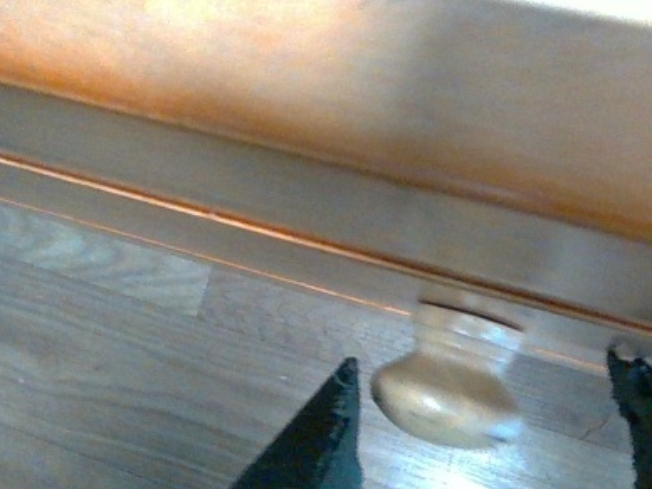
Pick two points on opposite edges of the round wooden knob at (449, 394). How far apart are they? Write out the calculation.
Real size ≈ 2.2 cm
Edges: (432, 443), (479, 310)
Size in pixels = √((479 - 432)² + (443 - 310)²) = 141 px
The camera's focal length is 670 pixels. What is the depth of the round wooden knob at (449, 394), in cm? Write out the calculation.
Depth = focal length · real size / size in pixels = 670 · 2.2 / 141 = 10.5 cm
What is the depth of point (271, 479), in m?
0.07
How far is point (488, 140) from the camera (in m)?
0.06
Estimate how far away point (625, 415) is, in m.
0.10
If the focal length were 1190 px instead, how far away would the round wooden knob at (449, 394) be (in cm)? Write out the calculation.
Depth = focal length · real size / size in pixels = 1190 · 2.2 / 141 = 18.6 cm
